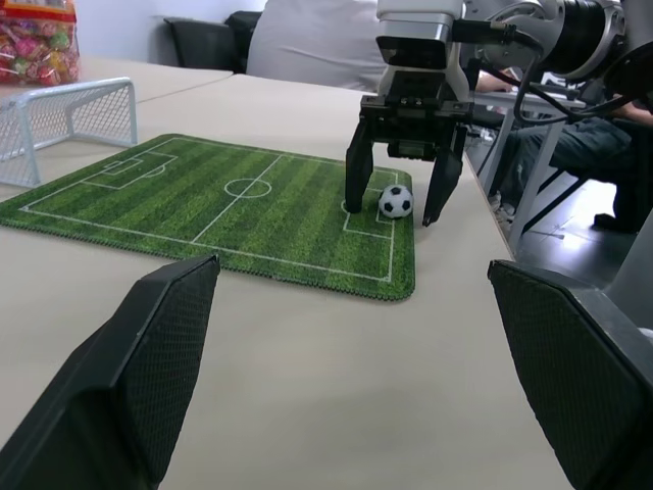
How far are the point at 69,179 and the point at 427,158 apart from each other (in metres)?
0.247

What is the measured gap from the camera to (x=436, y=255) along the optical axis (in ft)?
0.779

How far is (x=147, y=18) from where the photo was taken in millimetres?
953

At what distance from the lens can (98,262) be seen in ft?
0.644

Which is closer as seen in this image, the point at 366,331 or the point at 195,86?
the point at 366,331

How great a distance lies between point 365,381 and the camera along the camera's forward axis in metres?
0.148

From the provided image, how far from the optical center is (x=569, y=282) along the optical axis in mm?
79

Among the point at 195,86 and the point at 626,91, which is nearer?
the point at 626,91

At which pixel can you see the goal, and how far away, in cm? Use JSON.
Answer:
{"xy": [72, 117], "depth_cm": 35.1}

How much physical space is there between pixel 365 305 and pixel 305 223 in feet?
0.272

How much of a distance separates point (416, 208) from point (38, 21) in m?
0.523

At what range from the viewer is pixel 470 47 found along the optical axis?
283mm

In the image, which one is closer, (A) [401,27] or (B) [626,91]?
(A) [401,27]

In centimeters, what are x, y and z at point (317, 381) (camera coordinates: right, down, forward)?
(-0.3, 4.9, 14.6)

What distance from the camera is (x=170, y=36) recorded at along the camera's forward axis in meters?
1.042

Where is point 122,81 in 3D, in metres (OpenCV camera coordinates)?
(-0.157, -0.129, 0.309)

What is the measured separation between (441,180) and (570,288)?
0.179m

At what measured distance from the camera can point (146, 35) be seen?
96.0cm
